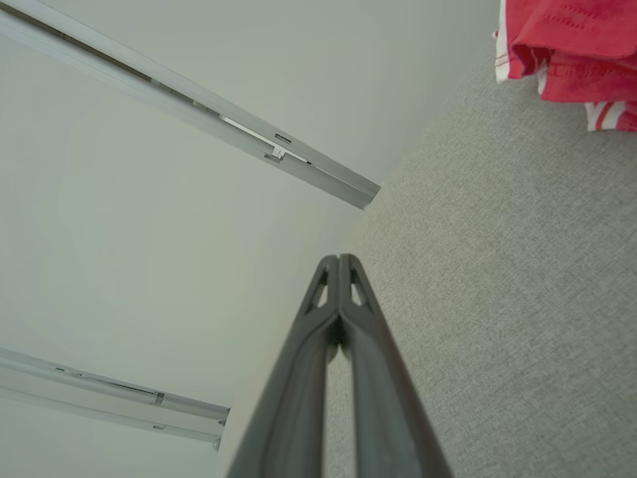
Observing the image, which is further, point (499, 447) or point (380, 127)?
point (380, 127)

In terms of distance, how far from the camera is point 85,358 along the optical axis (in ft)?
3.519

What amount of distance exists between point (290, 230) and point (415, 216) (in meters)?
0.542

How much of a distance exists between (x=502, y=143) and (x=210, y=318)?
3.050 feet

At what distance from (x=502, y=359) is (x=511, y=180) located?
0.116 metres

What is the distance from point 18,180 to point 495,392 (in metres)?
0.978

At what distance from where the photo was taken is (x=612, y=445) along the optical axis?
4.64 inches

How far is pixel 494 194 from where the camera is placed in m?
0.222

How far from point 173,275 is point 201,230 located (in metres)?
0.175

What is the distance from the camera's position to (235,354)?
1.079 meters

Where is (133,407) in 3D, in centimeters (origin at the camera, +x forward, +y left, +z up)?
(114.1, 64.1, -58.4)

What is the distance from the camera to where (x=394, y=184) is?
39.2 centimetres

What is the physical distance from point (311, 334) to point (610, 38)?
0.521 ft

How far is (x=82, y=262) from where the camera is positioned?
866 mm

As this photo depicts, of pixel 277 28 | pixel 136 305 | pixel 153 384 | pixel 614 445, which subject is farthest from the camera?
pixel 153 384

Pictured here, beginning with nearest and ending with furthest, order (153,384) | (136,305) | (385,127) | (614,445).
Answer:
(614,445) → (385,127) → (136,305) → (153,384)

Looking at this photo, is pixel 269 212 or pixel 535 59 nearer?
pixel 535 59

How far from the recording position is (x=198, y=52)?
594mm

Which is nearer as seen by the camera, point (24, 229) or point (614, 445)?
point (614, 445)

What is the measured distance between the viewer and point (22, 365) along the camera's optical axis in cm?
99.5

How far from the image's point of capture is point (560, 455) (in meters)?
0.132

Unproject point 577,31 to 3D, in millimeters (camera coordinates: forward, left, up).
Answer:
(129, -109, 87)

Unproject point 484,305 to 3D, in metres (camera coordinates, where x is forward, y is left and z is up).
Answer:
(0.192, -0.099, -0.040)
